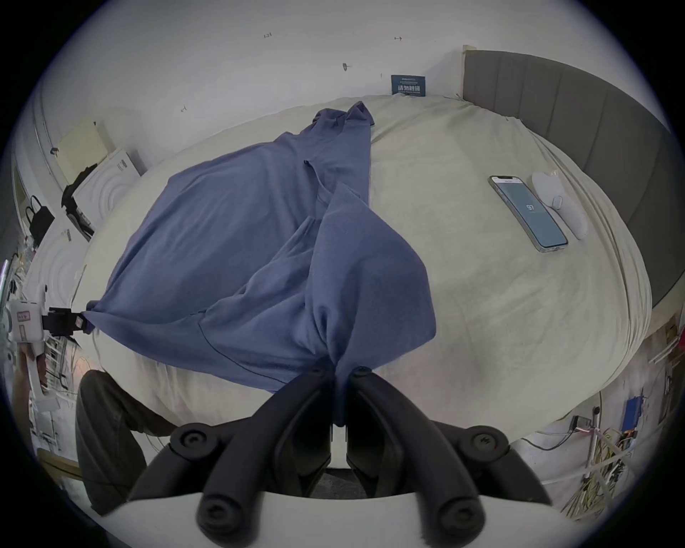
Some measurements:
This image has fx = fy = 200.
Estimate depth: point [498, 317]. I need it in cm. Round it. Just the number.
14

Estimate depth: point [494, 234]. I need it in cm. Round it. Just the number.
19

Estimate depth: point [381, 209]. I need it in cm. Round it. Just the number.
23

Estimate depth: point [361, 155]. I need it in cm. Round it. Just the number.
29

